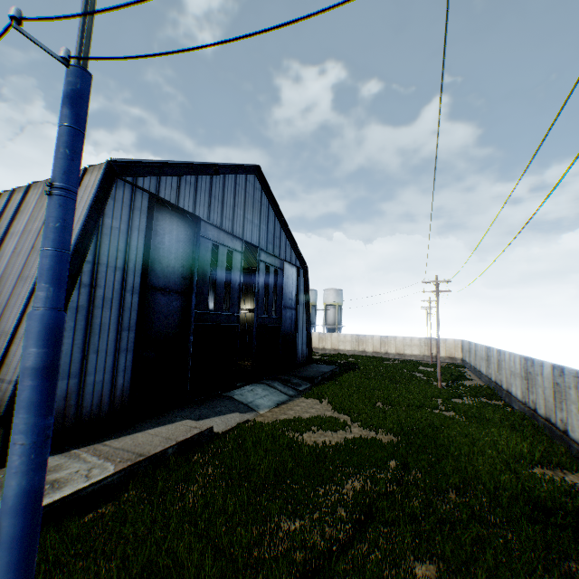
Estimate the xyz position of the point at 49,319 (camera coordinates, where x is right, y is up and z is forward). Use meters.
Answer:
(-2.35, -0.30, 2.83)

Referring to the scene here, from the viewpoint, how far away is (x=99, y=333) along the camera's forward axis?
11664mm

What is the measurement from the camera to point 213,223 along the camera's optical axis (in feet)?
59.8

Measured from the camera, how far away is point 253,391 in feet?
64.3

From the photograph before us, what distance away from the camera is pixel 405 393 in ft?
70.4

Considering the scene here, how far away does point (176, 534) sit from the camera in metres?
6.98

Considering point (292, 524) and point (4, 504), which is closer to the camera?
point (4, 504)

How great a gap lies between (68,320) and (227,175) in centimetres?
1327

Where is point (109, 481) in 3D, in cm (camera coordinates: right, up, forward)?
(-527, -562, 846)

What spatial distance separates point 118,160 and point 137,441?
1125cm

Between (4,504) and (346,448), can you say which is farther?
(346,448)

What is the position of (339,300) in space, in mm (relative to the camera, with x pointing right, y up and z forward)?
(10379, -2338, 59844)

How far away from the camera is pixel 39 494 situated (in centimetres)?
273

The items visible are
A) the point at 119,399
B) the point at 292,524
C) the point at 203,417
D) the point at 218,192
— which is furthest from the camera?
the point at 218,192

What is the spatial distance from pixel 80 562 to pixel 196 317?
11.2 m

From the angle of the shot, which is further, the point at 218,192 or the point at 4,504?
the point at 218,192

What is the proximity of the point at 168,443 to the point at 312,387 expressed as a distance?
1328cm

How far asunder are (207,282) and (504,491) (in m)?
16.0

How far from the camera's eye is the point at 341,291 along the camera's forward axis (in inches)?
2378

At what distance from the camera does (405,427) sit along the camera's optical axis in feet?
47.5

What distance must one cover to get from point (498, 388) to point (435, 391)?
5.05 meters

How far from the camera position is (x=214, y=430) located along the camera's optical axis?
13.3 metres

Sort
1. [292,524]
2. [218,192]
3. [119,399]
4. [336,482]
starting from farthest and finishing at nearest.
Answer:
[218,192] → [119,399] → [336,482] → [292,524]
